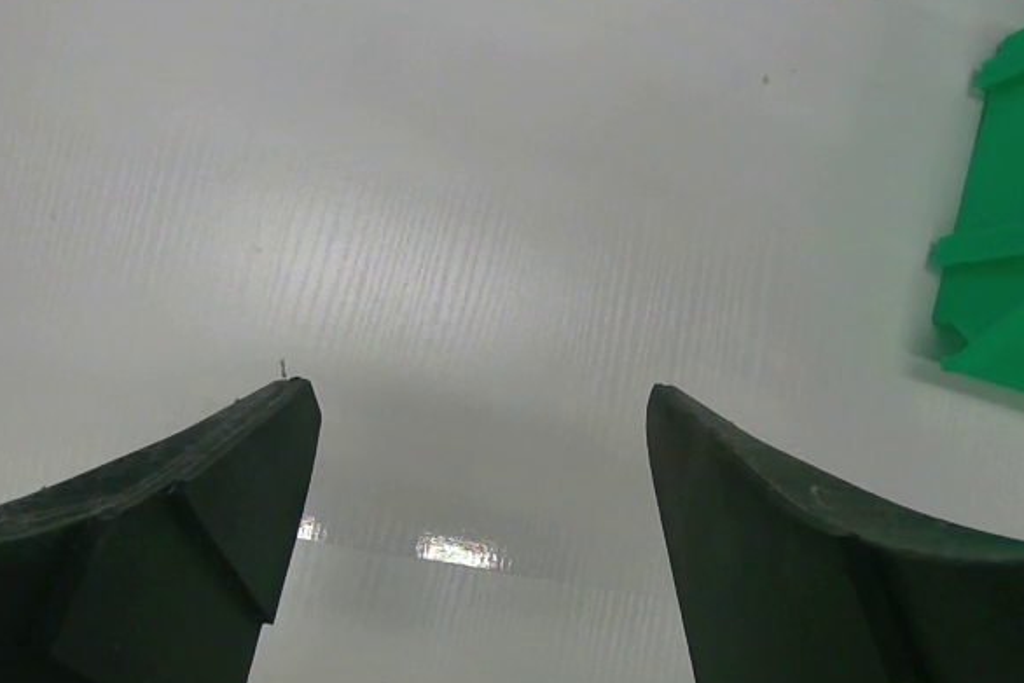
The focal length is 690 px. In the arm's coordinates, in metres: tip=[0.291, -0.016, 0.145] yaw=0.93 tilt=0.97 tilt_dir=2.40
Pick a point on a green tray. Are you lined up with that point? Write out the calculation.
Green tray: pixel (995, 259)
Going straight down, the gripper lands at: (443, 379)
Error right in the image ≈ 0.231 m
Error up in the image ≈ 0.052 m
Image right, in the arm's axes = (cos(yaw), sin(yaw)) = (cos(0.93), sin(0.93)) = (0.598, 0.802)
Image up, in the arm's axes = (-sin(yaw), cos(yaw)) = (-0.802, 0.598)
Move = error right × image right + error up × image up = 0.231 × (0.598, 0.802) + 0.052 × (-0.802, 0.598) = (0.096, 0.216) m
Goal = tip + move = (0.291, -0.016) + (0.096, 0.216) = (0.387, 0.200) m
Distance to move = √(0.096² + 0.216²) = 0.236 m
Lined up (within 0.02 m)? 0.236 ≥ 0.02, so no
